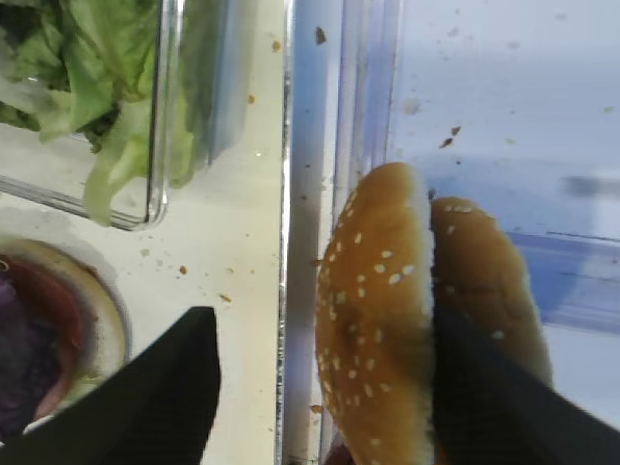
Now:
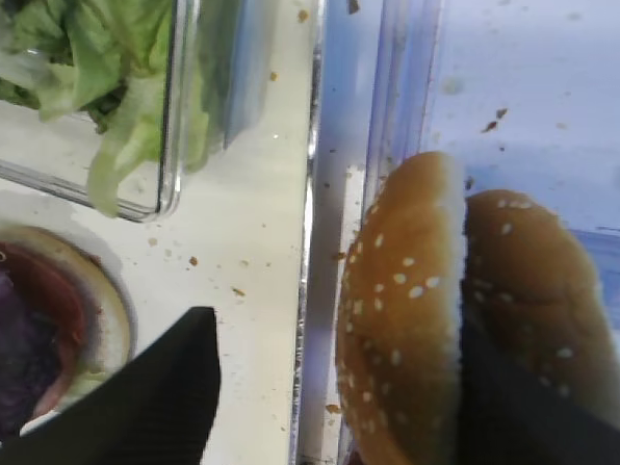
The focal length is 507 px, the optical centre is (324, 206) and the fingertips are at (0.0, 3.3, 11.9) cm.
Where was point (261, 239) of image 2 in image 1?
[245, 248]
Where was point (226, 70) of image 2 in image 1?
[208, 94]
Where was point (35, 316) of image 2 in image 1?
[36, 322]
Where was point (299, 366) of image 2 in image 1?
[281, 365]
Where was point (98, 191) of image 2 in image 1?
[93, 203]
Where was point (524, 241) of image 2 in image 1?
[465, 240]
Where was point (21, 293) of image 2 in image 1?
[23, 301]
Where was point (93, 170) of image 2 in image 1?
[88, 184]
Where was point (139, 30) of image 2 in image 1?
[129, 60]
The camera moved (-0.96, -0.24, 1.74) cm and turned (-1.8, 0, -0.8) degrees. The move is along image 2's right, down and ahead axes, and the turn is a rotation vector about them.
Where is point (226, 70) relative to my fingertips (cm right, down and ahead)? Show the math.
Match in image 1: (208, 94)
Lens distortion: small
Without the rotation = (208, 94) rotated by (1.8, 0, 0.8) degrees = (209, 76)
Parallax in x = 209 − 226 = -17 px
Pixels from centre = 209 − 324 = -115 px
Depth = (focal length × move right − pixels from centre × move ahead) / parallax = (507 × (-0.96) − (-115) × 1.74) / (-17) = (-486.72 − (-200.1)) / (-17) = -286.62 / (-17) = 16.9 cm
Right of the camera = (x − centre x) × depth / focal length = (226 − 324) × 16.9 / 507 = -3.3 cm
Down from the camera = (y − centre y) × depth / focal length = (70 − 206) × 16.9 / 507 = -4.5 cm
Offset = (right, down, depth) − fingertips = (-3.3, -4.5, 16.9) − (0.0, 3.3, 11.9) = (-3.3, -7.8, 5.0) cm
Is that point where the fingertips would close? no
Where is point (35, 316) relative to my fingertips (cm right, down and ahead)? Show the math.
Match in image 1: (36, 322)
Lens distortion: small
Without the rotation = (36, 322) rotated by (1.8, 0, 0.8) degrees = (36, 301)
Parallax in y = 301 − 316 = -15 px
Pixels from centre = 301 − 206 = 95 px
Depth = (focal length × move down − pixels from centre × move ahead) / parallax = (507 × (-0.24) − 95 × 1.74) / (-15) = (-121.68 − 165.3) / (-15) = -286.98 / (-15) = 19.1 cm
Right of the camera = (x − centre x) × depth / focal length = (35 − 324) × 19.1 / 507 = -10.9 cm
Down from the camera = (y − centre y) × depth / focal length = (316 − 206) × 19.1 / 507 = 4.1 cm
Offset = (right, down, depth) − fingertips = (-10.9, 4.1, 19.1) − (0.0, 3.3, 11.9) = (-10.9, 0.8, 7.2) cm
Is that point where the fingertips would close? no
